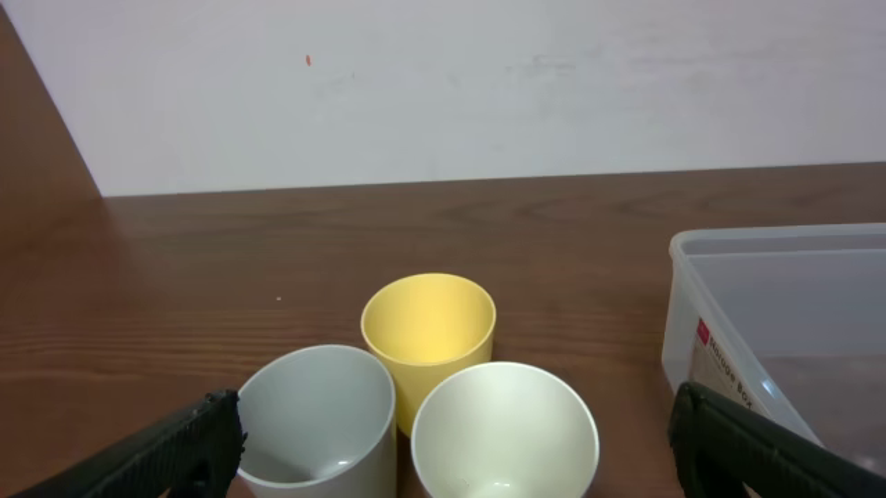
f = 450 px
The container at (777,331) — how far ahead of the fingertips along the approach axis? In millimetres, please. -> About 181 millimetres.
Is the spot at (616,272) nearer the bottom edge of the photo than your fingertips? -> No.
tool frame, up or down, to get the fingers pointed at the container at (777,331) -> Down.
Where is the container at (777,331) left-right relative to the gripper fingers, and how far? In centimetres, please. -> 22.9 centimetres right.
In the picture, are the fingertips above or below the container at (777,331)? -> Below.
